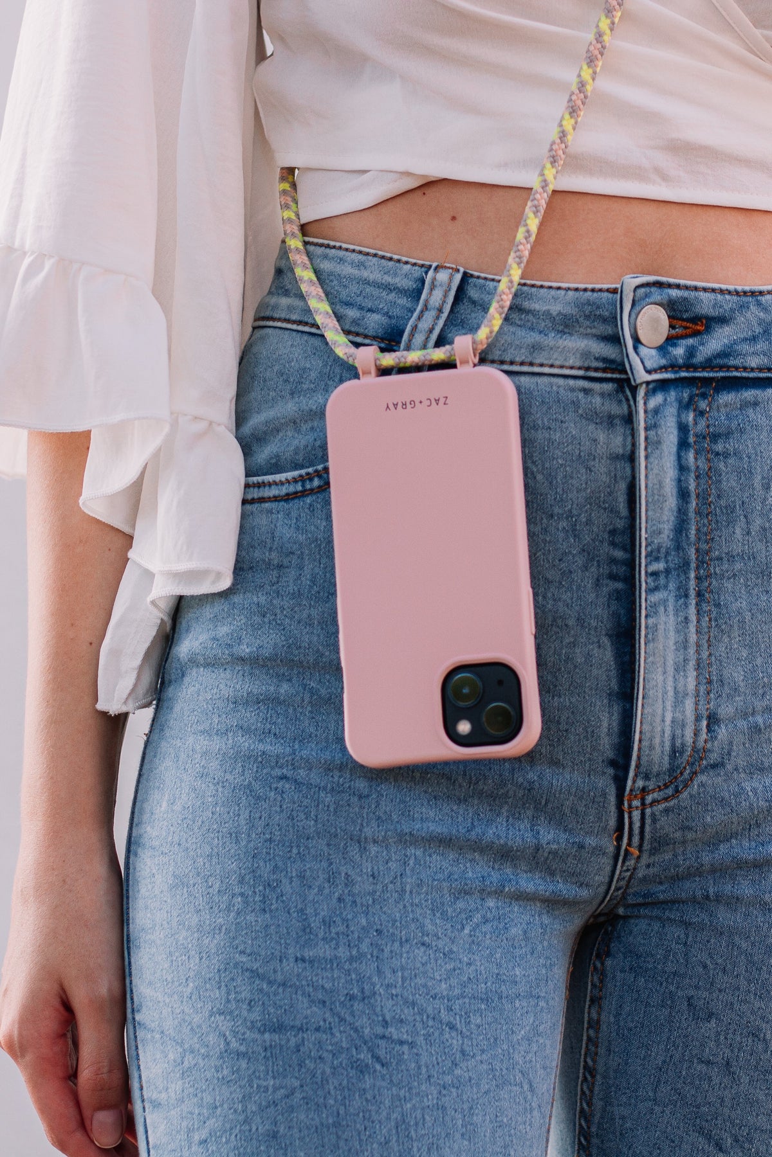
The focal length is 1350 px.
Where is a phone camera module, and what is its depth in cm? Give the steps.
Pixel: (482, 705)
Edge pixels: (476, 746), (486, 663)
Size in the image = sqrt((486 - 476)**2 + (746 - 663)**2) = 84 px
Physical size ~ 3.2 cm
Depth = focal length * physical size / size in the image = 1350 * 3.2 / 84 = 51.4 cm
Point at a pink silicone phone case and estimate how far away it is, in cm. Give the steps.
Pixel: (427, 556)
Edge pixels: (427, 373), (427, 762)
Size in the image = 762 - 373 = 389 px
Physical size ~ 15.2 cm
Depth = focal length * physical size / size in the image = 1350 * 15.2 / 389 = 52.8 cm
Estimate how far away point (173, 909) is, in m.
0.518
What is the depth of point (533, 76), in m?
0.558
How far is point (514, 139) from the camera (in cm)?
55.8
